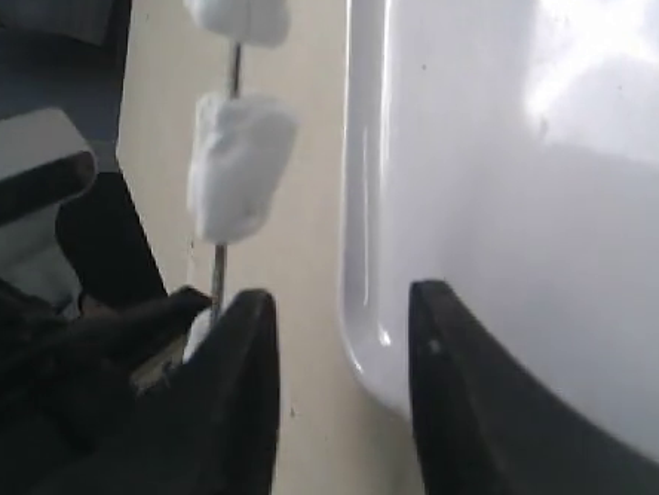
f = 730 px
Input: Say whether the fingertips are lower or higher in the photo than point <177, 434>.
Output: The fingertips are higher in the photo.
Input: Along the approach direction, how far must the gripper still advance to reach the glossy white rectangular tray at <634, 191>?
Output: Something like 5.0 cm.
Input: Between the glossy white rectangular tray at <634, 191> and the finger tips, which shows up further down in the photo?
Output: The finger tips are further down in the photo.
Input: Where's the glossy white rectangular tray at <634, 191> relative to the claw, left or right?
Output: Right, as far as I can tell.
